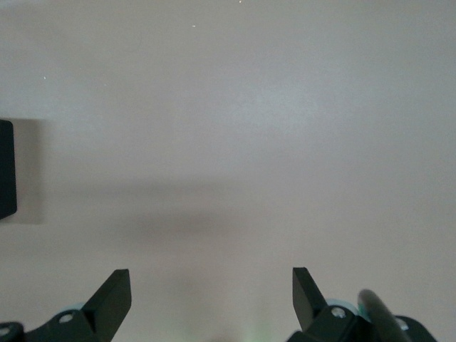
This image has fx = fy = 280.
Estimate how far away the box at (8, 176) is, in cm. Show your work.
True span ≈ 22.4 cm
Edge pixels: (8, 120), (8, 216)
Span in the image = 216 - 120 = 96 px
Distance = focal length × true span / span in the image = 280 × 22.4 / 96 = 65.3 cm
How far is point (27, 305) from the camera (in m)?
0.706
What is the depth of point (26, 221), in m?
0.679
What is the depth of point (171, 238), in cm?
67.3
